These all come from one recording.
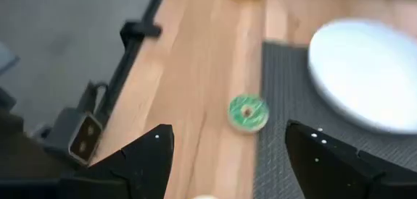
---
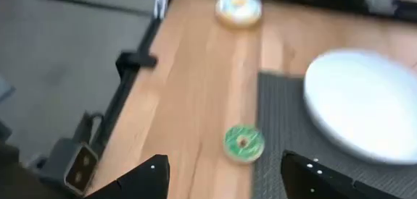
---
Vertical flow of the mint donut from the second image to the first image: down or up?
up
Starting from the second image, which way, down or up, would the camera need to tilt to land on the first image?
down
